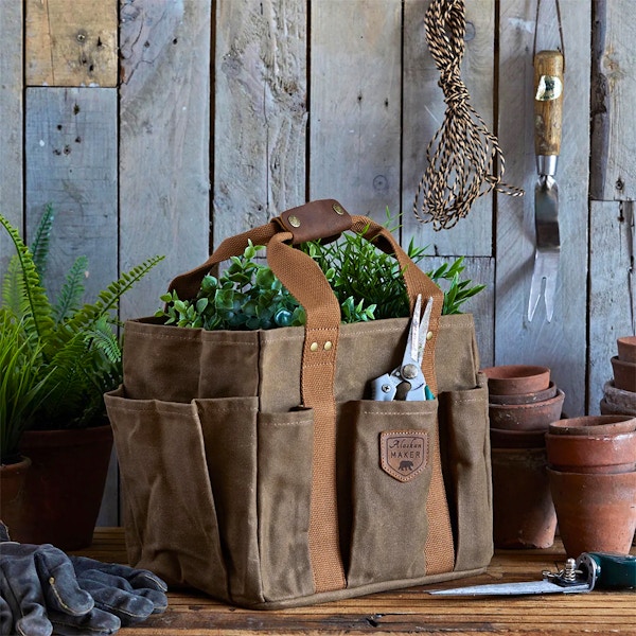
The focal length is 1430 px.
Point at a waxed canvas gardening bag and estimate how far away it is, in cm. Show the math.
Position in the image: (303, 442)
Opposite edges: (109, 413), (488, 464)
Span in pixels = √((488 - 109)² + (464 - 413)²) = 382 px
True span ≈ 33.6 cm
Distance = focal length × true span / span in pixels = 1430 × 33.6 / 382 = 125.8 cm
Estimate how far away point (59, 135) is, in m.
1.549
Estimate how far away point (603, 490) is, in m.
1.322
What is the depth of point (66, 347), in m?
1.364
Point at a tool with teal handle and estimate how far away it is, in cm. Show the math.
Position in the image: (565, 578)
Opposite edges: (429, 593), (635, 567)
Span in pixels = √((635 - 429)² + (593 - 567)²) = 208 px
True span ≈ 18.4 cm
Distance = focal length × true span / span in pixels = 1430 × 18.4 / 208 = 126.5 cm
